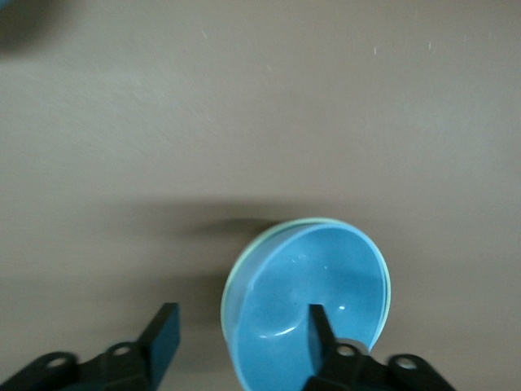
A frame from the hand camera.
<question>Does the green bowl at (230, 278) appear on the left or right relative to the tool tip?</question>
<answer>left</answer>
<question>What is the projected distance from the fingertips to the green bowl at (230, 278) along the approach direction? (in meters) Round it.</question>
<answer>0.09</answer>
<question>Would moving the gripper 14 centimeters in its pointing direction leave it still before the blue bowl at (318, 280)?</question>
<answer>no</answer>
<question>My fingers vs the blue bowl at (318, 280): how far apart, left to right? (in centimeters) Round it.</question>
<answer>6 to the right</answer>
